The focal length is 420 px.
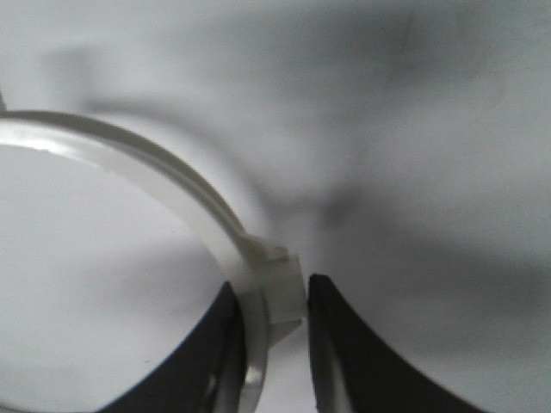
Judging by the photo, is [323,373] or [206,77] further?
[206,77]

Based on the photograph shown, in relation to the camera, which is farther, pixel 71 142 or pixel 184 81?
pixel 184 81

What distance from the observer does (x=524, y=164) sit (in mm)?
137

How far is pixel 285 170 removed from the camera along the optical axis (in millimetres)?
141

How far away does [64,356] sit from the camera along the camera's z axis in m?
0.16

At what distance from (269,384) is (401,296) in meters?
0.06

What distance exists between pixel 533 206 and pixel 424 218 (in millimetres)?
35

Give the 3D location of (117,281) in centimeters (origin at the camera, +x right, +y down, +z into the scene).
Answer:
(-5.6, 3.1, 15.4)

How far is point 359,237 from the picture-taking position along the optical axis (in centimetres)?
14.5

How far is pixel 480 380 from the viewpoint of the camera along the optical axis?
0.514 ft

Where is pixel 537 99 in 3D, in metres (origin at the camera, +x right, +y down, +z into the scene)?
(0.082, -0.030, 0.133)

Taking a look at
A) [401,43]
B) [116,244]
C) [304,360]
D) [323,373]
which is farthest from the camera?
[116,244]

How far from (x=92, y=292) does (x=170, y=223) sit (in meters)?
0.04

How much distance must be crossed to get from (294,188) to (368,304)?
5.0 cm

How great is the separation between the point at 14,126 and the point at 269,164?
0.07 m

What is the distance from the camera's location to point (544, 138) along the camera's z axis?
0.444ft

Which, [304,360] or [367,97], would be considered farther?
[367,97]

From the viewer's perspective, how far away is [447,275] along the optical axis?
0.15m

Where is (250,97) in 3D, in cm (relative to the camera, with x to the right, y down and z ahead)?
(-0.7, -3.2, 13.6)

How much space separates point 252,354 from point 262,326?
0.059ft

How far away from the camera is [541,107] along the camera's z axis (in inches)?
5.24

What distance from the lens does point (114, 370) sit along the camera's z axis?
16.1cm

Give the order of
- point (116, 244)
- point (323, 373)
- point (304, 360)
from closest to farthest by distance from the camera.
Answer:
point (323, 373) < point (304, 360) < point (116, 244)
